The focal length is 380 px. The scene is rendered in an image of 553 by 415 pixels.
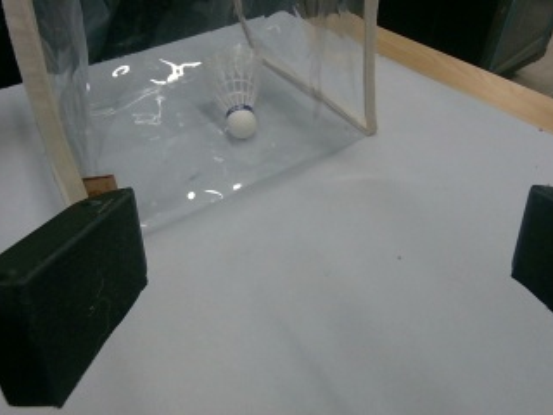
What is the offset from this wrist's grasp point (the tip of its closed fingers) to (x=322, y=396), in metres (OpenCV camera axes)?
(0.007, 0.089, 0.076)

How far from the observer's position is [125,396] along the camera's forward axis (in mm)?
196

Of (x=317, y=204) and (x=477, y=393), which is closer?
(x=477, y=393)

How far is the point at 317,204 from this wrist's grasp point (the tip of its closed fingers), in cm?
16.7

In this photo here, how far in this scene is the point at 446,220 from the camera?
257 millimetres

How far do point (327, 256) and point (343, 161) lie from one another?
97mm

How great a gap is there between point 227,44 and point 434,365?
16.84 inches

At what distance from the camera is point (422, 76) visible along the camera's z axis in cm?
39.4

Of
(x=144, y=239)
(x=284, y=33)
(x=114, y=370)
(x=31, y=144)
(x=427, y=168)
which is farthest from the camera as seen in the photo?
(x=284, y=33)

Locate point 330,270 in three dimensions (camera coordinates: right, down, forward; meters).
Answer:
(0.035, 0.040, 0.238)

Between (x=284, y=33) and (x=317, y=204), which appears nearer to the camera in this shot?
(x=317, y=204)

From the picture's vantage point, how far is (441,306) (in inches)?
8.40

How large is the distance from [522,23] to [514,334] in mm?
1671

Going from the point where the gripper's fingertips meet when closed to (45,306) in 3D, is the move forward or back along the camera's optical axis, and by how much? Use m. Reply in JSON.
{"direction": "back", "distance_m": 0.052}

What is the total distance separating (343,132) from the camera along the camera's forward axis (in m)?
0.336

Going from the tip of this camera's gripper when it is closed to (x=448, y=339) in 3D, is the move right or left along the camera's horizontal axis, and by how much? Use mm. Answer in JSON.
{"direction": "right", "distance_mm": 78}

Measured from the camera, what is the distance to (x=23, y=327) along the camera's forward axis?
57mm

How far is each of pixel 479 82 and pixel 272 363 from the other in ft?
1.290

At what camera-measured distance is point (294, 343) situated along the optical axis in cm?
20.8

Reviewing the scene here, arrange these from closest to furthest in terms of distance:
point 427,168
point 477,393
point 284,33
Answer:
point 477,393 < point 427,168 < point 284,33

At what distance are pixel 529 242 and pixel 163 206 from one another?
9.89 inches

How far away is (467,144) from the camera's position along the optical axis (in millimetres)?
311

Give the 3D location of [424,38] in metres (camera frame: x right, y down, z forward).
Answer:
(0.558, -0.637, 1.375)

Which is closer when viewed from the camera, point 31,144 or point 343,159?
point 343,159

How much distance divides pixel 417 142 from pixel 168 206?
8.39 inches

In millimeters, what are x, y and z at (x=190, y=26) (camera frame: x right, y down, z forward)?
(-107, -228, 480)

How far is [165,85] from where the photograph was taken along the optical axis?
414 millimetres
